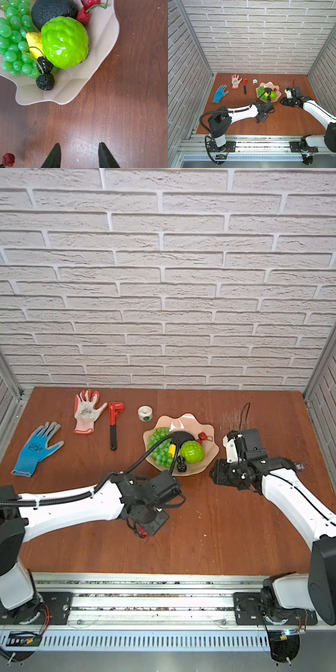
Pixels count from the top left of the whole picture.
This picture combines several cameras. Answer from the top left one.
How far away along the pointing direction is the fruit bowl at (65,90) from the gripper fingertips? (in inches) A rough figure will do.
3 in
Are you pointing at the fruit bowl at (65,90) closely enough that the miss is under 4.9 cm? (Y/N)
Y
